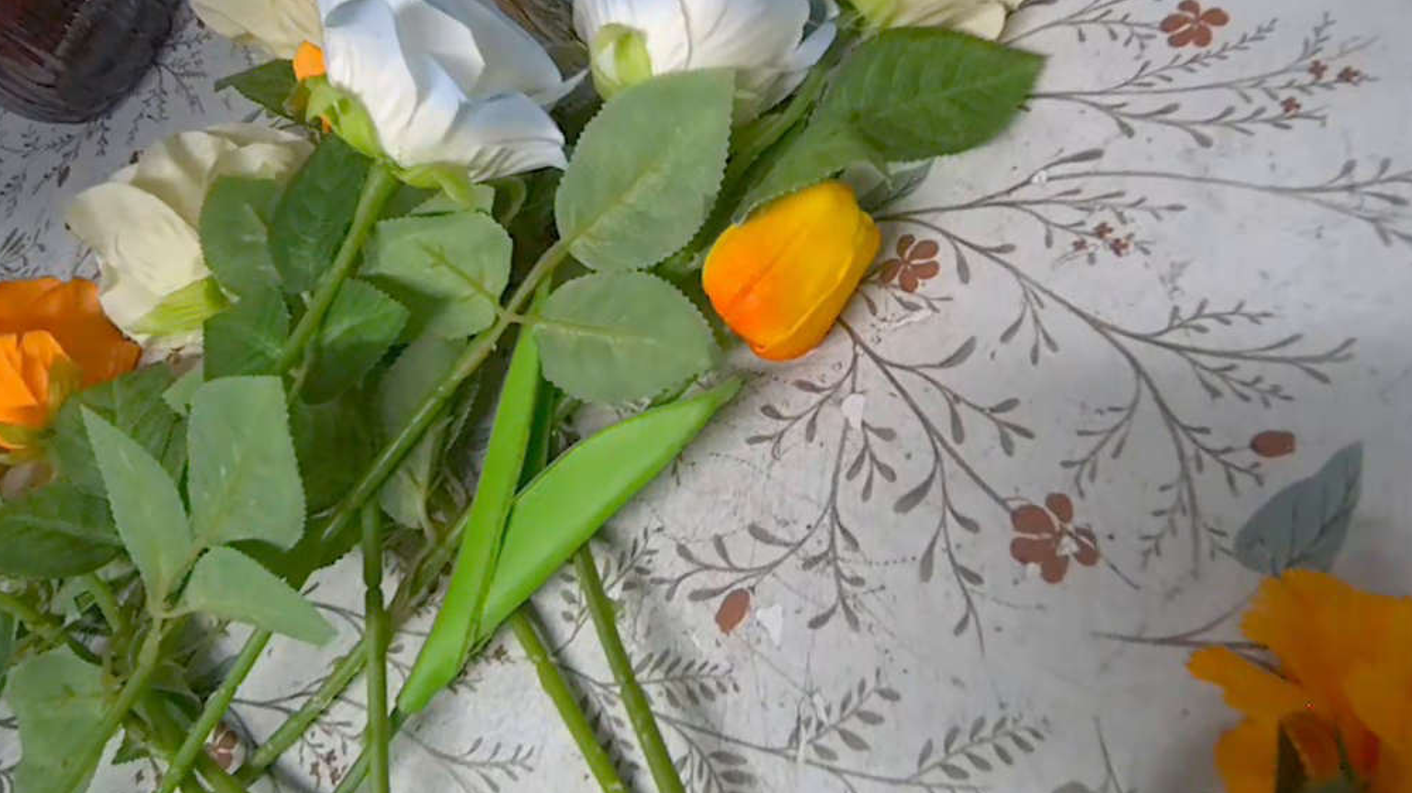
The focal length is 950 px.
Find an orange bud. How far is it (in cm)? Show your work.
Position in the image: (790, 261)
Edges: (724, 322), (868, 215)
Span in pixels = √((868 - 724)² + (322 - 215)²) = 179 px
True span ≈ 4.3 cm
Depth = focal length · true span / span in pixels = 950 · 4.3 / 179 = 22.8 cm
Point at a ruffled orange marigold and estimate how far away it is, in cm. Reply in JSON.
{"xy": [1383, 755], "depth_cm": 14.5}
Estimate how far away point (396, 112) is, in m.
0.241
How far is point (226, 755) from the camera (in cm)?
28.9
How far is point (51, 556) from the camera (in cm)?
31.9
